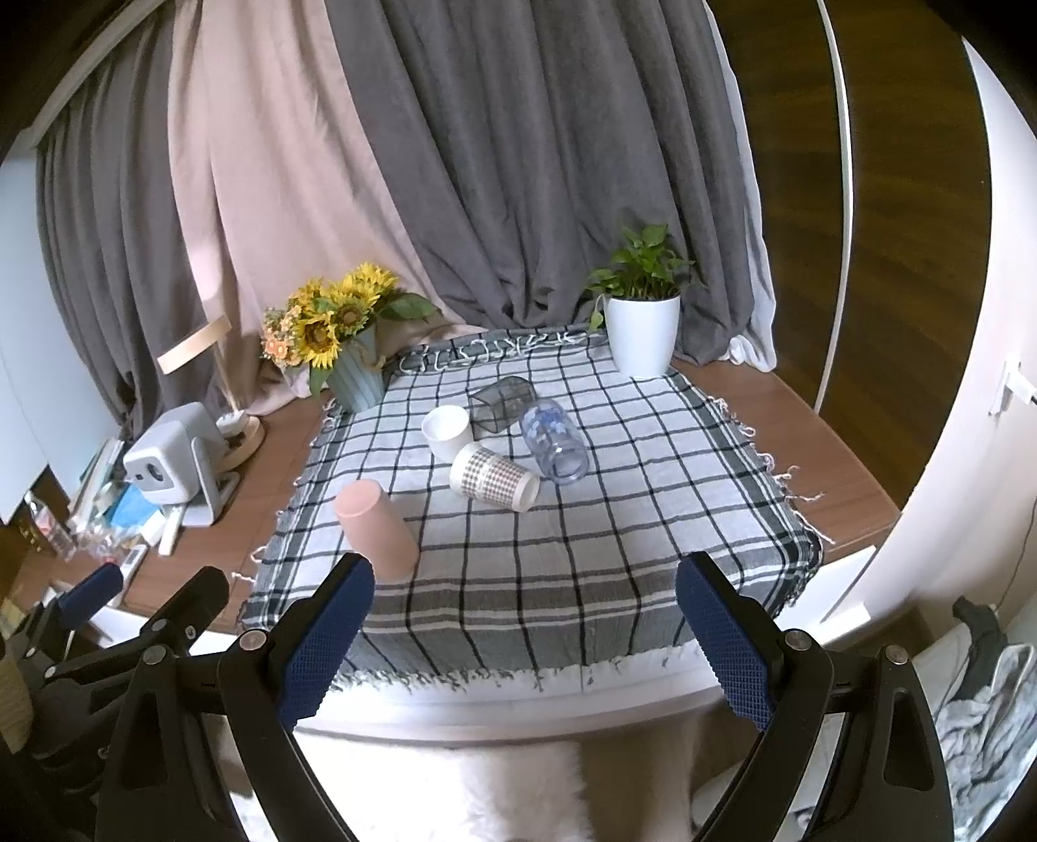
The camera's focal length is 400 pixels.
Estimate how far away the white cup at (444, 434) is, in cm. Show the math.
Actual size ≈ 6.5 cm
Endpoints: (427, 443), (470, 422)
Apparent size = √((470 − 427)² + (443 − 422)²) = 48 px
Distance from the camera = focal length × actual size / apparent size = 400 × 6.5 / 48 = 54.2 cm
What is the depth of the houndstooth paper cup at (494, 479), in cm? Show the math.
Actual size ≈ 5.7 cm
Endpoints: (483, 501), (505, 459)
Apparent size = √((505 − 483)² + (501 − 459)²) = 47 px
Distance from the camera = focal length × actual size / apparent size = 400 × 5.7 / 47 = 48.5 cm
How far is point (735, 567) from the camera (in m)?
0.367
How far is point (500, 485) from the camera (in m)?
0.457
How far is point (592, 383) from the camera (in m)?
0.699
